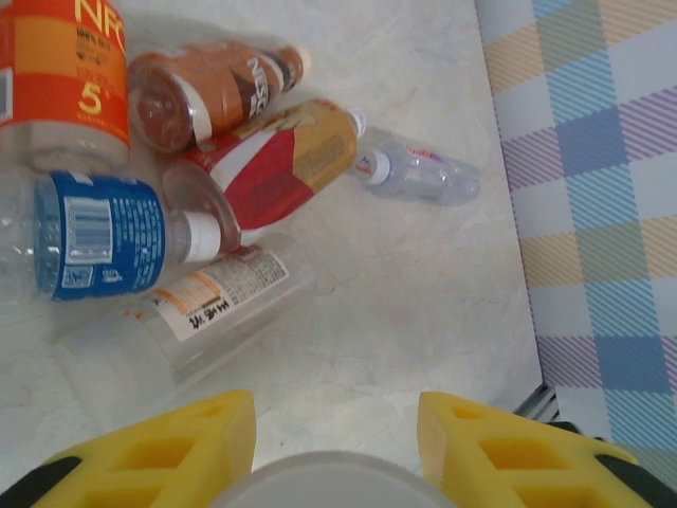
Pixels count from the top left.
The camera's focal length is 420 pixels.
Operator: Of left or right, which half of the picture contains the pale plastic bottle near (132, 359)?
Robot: left
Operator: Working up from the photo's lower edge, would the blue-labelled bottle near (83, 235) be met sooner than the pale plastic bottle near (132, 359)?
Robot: no
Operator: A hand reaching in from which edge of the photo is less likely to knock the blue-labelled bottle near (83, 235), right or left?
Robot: right
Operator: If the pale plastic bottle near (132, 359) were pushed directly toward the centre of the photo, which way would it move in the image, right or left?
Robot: right
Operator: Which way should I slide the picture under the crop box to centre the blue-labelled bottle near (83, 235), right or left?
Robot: right
